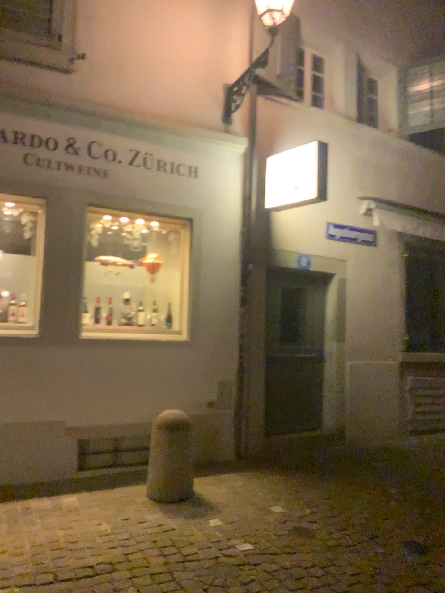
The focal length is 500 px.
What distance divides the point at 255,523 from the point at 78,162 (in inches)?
136

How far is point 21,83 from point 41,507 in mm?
3506

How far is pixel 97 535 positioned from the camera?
11.0 feet

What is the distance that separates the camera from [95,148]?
4.72 meters

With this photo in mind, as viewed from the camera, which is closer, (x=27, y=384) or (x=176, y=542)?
(x=176, y=542)

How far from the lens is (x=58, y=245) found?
14.9ft

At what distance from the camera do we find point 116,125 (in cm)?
484

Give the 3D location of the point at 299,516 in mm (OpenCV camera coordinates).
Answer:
(591, 1729, 3801)

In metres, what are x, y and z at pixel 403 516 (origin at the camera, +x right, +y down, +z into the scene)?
(1.43, 1.78, 3.91)

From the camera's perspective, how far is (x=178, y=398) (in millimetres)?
4953

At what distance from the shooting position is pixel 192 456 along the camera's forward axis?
4.88m

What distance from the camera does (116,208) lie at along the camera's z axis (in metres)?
4.81

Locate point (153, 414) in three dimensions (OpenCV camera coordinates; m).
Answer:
(-0.67, 1.21, 4.84)

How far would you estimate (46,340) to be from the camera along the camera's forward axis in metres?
4.47

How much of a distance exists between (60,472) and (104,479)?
1.30 ft

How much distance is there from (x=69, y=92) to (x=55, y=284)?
5.75ft

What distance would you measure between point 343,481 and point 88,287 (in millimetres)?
3017

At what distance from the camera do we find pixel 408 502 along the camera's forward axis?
4180mm

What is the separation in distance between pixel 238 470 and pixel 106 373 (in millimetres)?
1603
